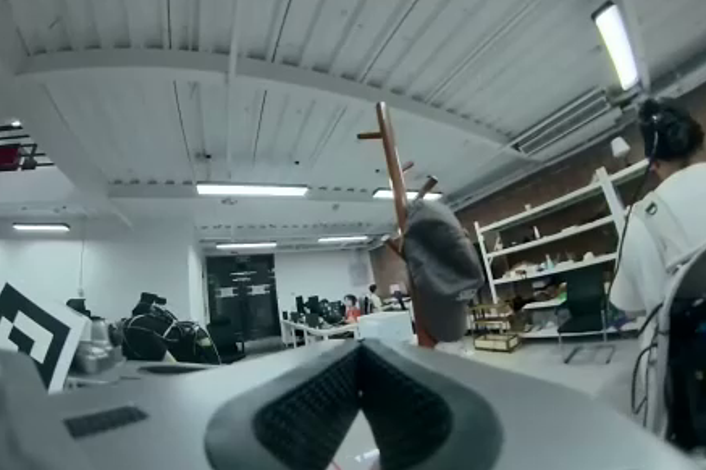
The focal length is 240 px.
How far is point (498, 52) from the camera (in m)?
1.670
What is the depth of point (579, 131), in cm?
244.1
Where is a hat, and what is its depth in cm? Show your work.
Location: (445, 265)
Edge pixels: (411, 275), (479, 261)
Apparent size = sqrt((479 - 411)**2 + (275 - 261)**2) = 69 px
Real size ~ 12.0 cm
Depth = focal length * real size / apparent size = 240 * 12.0 / 69 = 41.7 cm
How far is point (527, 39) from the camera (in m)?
1.530
